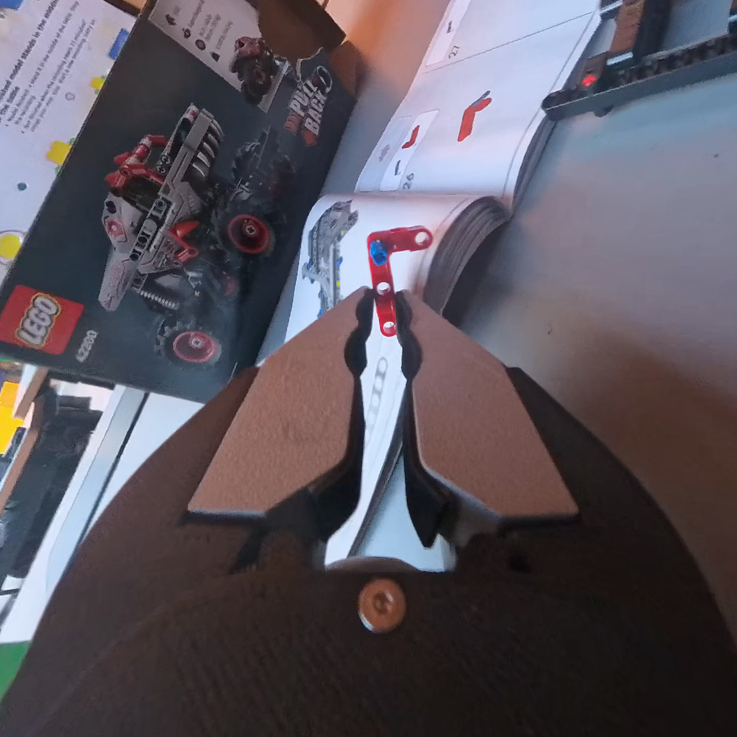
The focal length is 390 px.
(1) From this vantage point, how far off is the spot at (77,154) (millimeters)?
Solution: 209 millimeters
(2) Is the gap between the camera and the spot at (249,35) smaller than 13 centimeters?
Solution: no
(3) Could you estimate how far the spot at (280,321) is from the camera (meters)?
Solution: 0.285 meters
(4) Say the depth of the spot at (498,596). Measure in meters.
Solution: 0.053 meters
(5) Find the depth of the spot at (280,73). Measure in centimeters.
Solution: 26.2 centimeters
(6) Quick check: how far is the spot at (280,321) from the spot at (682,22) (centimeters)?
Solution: 25.4 centimeters
